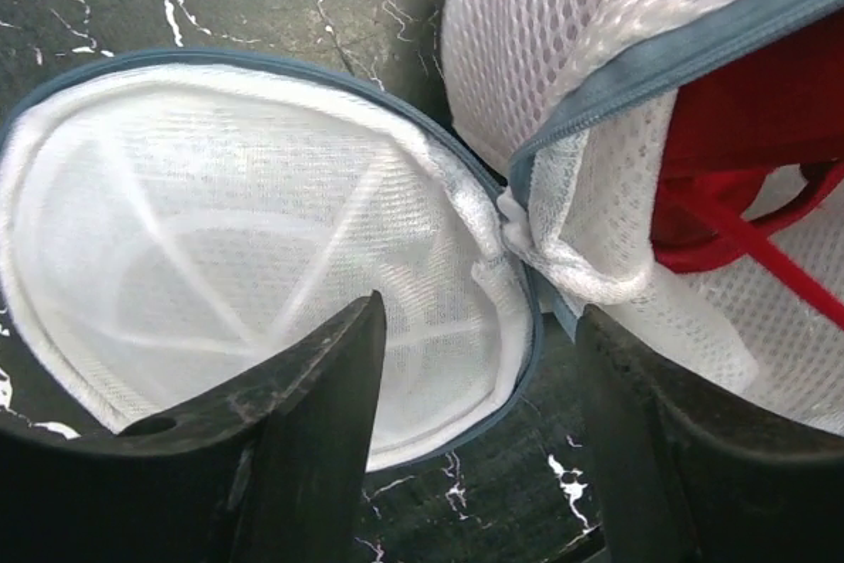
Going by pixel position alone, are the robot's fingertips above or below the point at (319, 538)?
Above
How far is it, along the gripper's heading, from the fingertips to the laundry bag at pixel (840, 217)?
11.1 centimeters
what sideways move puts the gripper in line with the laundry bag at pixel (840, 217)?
Right by 16.9 centimeters
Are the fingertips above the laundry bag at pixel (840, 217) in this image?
No
